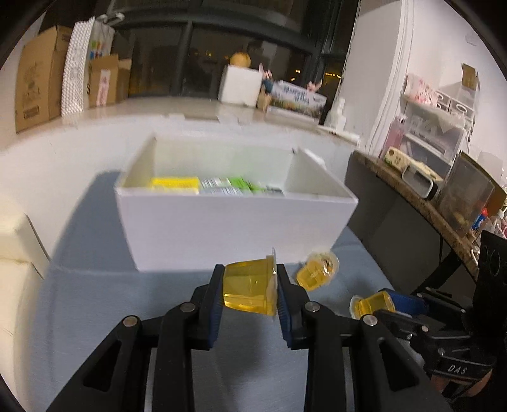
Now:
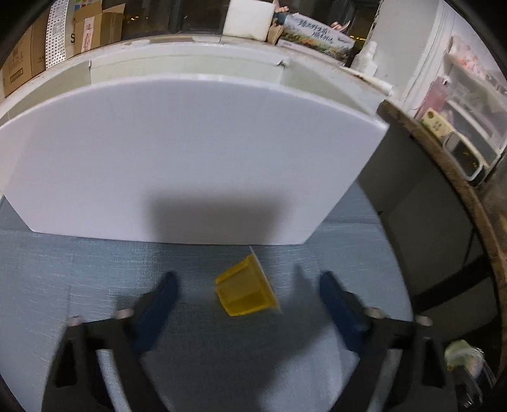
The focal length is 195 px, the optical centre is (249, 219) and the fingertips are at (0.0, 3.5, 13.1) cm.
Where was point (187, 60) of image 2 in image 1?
[227, 146]
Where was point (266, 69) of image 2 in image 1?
[283, 155]
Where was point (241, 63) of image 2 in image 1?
[267, 151]
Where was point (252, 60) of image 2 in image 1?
[274, 149]
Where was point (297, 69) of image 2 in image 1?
[304, 158]
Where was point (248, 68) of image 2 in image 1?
[272, 155]
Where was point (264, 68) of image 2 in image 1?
[281, 155]
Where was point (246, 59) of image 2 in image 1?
[270, 149]
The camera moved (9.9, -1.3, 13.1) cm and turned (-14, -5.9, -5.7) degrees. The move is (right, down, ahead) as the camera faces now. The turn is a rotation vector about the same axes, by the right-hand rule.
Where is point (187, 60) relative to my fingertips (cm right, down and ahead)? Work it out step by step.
Match in image 1: (227, 146)
Lens distortion: too large to triangulate
Depth: about 17.2 cm
Right of the camera: about -7.8 cm
Down from the camera: about -19.8 cm
From the fingertips = (right, down, depth) - fingertips = (-7.8, -19.8, 17.2) - (0.0, 3.5, 13.1) = (-7.8, -23.3, 4.1) cm
Would closing now pinch that exact spot? no
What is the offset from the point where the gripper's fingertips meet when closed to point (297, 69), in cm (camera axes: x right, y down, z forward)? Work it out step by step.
Match in image 1: (304, 158)
Lens distortion: too large to triangulate
Depth: about 16.9 cm
Right of the camera: about 5.4 cm
Down from the camera: about -17.1 cm
From the fingertips = (right, down, depth) - fingertips = (5.4, -17.1, 16.9) - (0.0, 3.5, 13.1) = (5.4, -20.6, 3.8) cm
Would closing now pinch that exact spot? no
